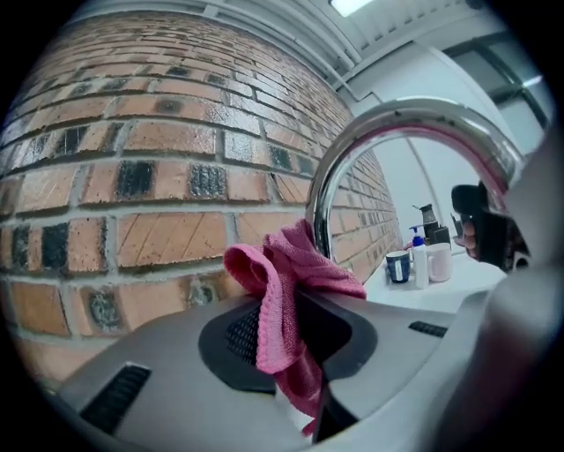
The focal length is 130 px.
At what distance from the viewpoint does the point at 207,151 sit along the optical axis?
13.9 centimetres

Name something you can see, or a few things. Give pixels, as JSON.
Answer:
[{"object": "cloth", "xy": [285, 297]}, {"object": "faucet arch", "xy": [397, 119]}]

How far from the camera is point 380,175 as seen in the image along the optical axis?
0.921 meters

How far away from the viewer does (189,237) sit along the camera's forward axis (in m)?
0.112

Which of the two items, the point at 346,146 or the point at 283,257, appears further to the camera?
the point at 283,257

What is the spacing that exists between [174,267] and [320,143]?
41.1 centimetres

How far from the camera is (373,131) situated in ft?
0.189

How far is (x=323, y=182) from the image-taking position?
0.309ft

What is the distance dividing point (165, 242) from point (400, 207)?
61.21 inches

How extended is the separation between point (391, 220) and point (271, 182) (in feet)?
3.196

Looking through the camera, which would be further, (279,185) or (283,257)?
(279,185)

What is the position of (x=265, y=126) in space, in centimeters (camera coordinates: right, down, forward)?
(-3.4, -18.3, 21.2)

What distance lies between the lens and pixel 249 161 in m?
0.176

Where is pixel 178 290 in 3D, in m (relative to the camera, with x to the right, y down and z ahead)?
(-0.096, 0.060, 0.095)

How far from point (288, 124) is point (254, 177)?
19.0cm

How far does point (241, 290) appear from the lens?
13.3 cm

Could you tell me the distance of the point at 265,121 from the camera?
0.217 meters

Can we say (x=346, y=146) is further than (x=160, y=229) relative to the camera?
No
